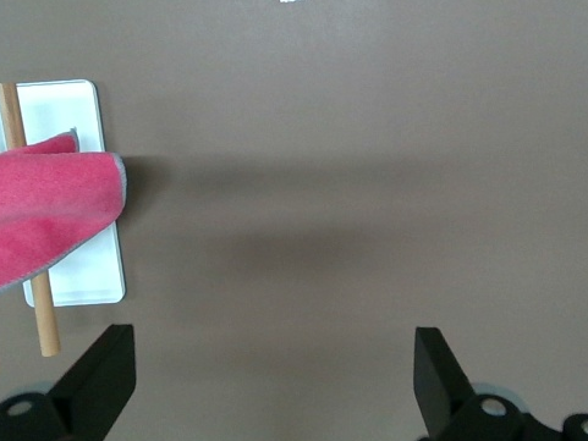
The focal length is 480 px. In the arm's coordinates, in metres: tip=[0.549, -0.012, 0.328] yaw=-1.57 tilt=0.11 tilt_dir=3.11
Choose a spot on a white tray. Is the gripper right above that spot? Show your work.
White tray: at (54, 108)
Where the gripper would land: (298, 151)
Gap right in the image ≈ -0.248 m
Gap up in the image ≈ 0.050 m
Image right, in the arm's axes = (cos(yaw), sin(yaw)) = (cos(-1.57), sin(-1.57)) = (0.001, -1.000)
Image up, in the arm's axes = (-sin(yaw), cos(yaw)) = (1.000, 0.001)
Move = gap right · image right + gap up · image up = -0.248 · (0.001, -1.000) + 0.050 · (1.000, 0.001) = (0.050, 0.248) m
Goal = tip + move = (0.549, -0.012) + (0.050, 0.248) = (0.599, 0.236) m
Length of the move = √(0.050² + 0.248²) = 0.253 m
Lined up (within 0.02 m)? 0.253 ≥ 0.02, so no
